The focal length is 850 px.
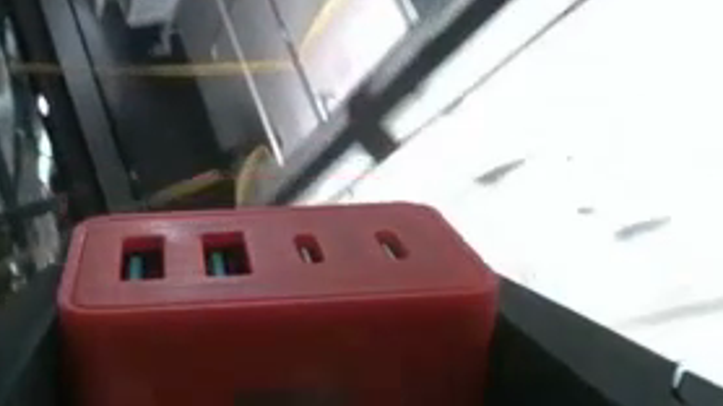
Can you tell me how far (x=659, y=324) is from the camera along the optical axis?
234.7 cm

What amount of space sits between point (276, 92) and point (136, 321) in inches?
162.88

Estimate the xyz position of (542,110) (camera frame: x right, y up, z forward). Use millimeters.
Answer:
(447, 240, 2271)

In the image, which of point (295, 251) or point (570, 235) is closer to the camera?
point (295, 251)

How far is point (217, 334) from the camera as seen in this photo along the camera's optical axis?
0.266 feet

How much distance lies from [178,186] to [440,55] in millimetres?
3006

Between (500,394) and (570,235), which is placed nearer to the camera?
(500,394)

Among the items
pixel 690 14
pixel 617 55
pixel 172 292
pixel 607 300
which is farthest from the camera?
pixel 607 300

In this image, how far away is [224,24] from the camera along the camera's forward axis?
459.9 cm

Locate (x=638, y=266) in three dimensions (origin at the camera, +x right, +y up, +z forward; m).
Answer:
(0.693, -0.159, 2.353)

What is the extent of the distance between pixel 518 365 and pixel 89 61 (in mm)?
5056

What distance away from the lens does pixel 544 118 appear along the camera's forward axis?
2.28 metres

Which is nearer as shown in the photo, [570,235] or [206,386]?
[206,386]

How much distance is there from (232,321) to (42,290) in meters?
0.03

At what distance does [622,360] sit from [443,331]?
0.053 feet

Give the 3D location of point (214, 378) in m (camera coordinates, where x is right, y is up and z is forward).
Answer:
(-0.015, -0.017, 0.082)

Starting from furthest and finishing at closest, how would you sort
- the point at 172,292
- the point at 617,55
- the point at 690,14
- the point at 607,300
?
1. the point at 607,300
2. the point at 617,55
3. the point at 690,14
4. the point at 172,292

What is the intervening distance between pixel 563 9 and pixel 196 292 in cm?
162.5

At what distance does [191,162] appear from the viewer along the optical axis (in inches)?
186.30

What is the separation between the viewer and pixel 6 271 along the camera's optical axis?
4316 millimetres

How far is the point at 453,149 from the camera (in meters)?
2.69

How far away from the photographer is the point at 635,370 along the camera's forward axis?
3.19 inches

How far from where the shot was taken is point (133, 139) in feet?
15.32
